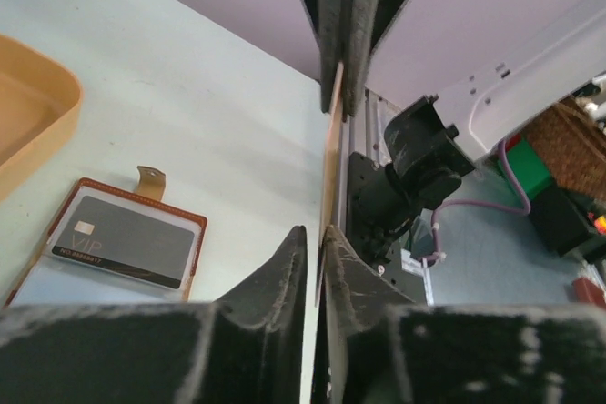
Left or right of the gripper: the card holder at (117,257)? Answer in a sentence.

Aligning the TCP with the card holder requires a shift to the left.

By how much should the gripper move forward to bring its tips level with the card holder? [mm] Answer in a sentence.

In the gripper's forward direction, the gap from the tips to the card holder measures 55 mm.

